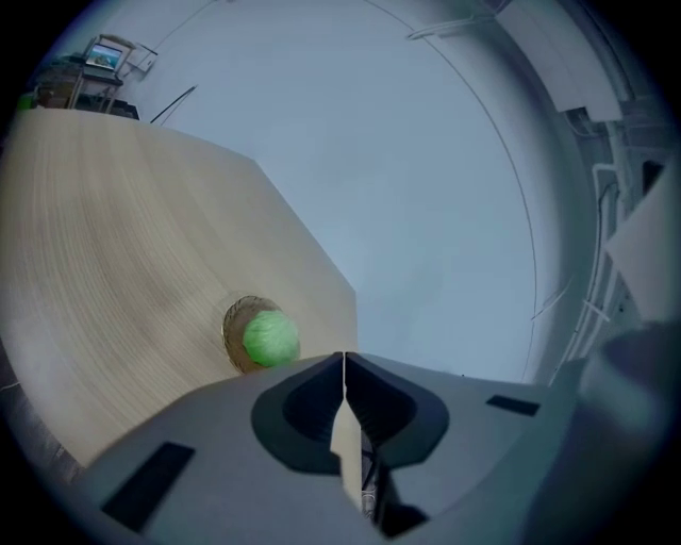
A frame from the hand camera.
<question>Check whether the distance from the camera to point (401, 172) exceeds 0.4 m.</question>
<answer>yes</answer>
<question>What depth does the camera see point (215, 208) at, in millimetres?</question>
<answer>about 327 mm</answer>
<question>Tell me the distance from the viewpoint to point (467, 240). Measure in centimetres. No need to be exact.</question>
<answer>about 84 cm</answer>
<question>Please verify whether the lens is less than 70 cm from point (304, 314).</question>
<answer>yes</answer>
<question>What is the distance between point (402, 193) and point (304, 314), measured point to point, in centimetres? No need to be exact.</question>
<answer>about 76 cm</answer>
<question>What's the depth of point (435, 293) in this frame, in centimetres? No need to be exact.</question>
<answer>about 98 cm</answer>
